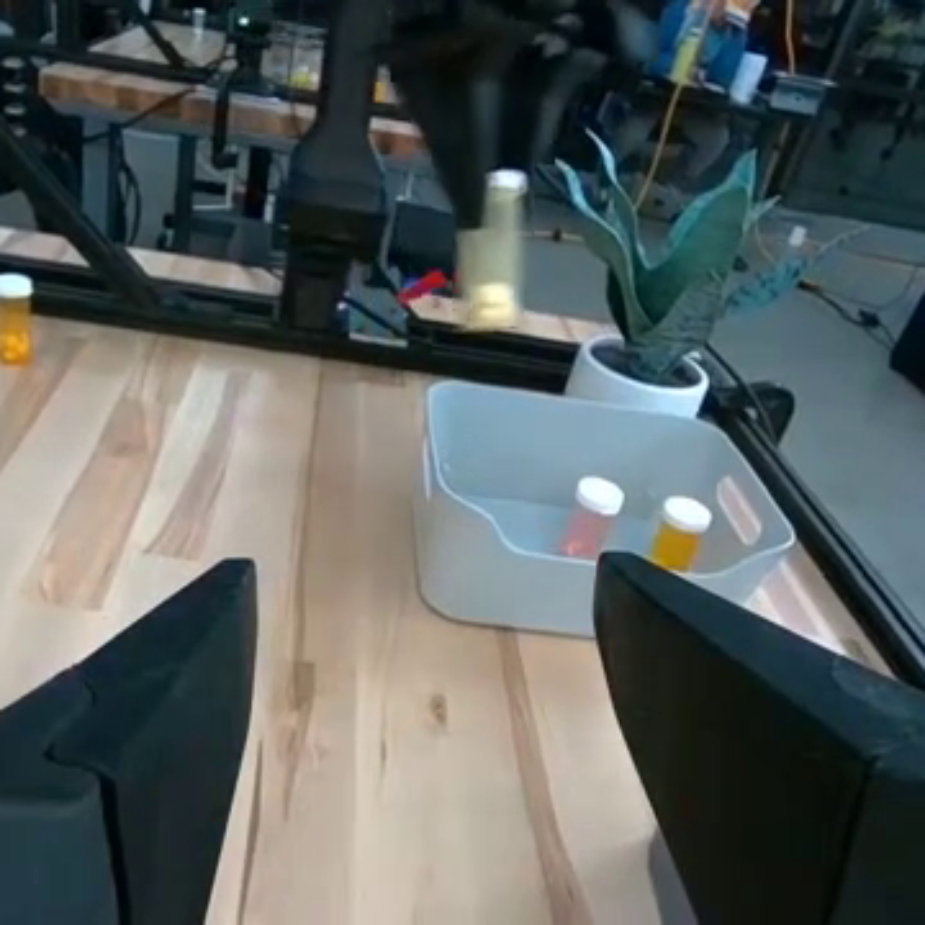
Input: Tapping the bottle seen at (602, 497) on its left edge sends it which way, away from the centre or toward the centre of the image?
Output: Away from the centre
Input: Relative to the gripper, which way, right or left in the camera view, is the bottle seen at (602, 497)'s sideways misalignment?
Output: Right
